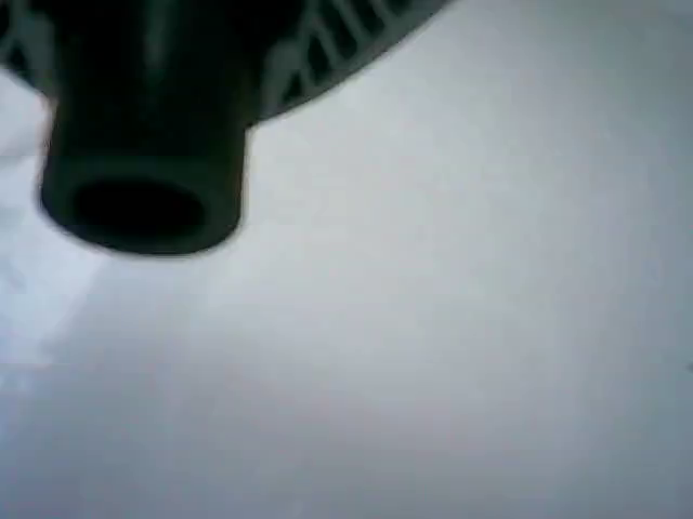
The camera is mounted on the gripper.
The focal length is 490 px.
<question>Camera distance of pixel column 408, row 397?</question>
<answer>approx. 20.9cm</answer>
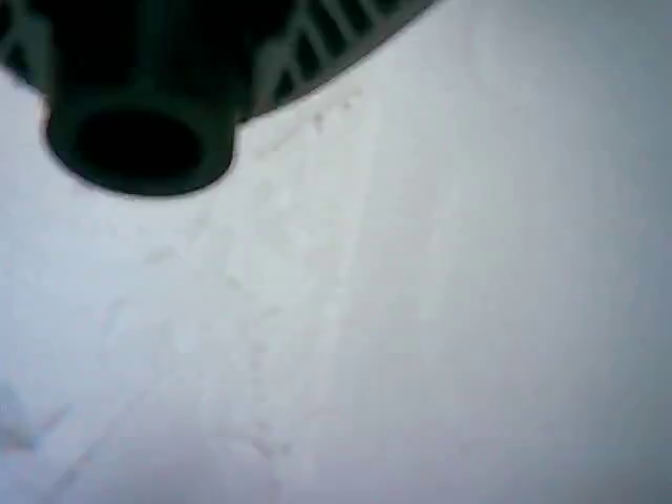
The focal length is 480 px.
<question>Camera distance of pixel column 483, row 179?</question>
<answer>approx. 19.6cm</answer>
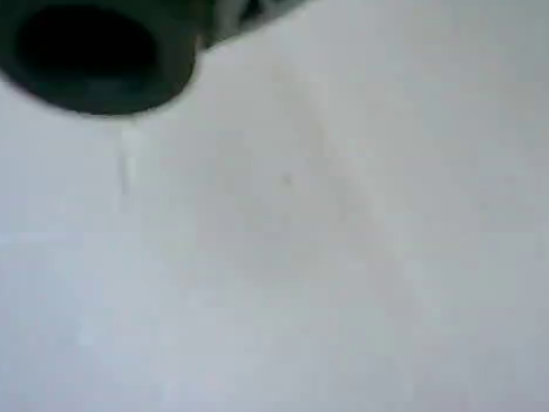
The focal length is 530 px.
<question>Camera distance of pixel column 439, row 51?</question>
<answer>approx. 18.8cm</answer>
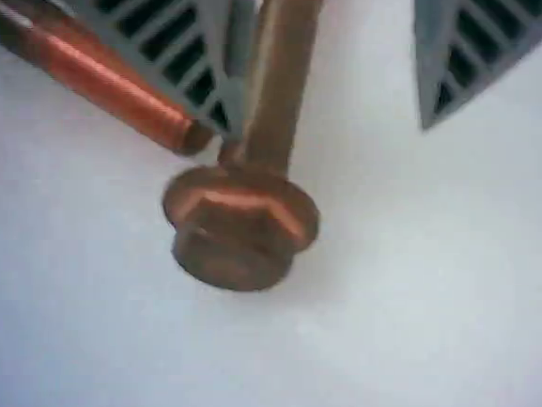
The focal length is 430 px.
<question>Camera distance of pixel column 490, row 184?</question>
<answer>approx. 13.8cm</answer>
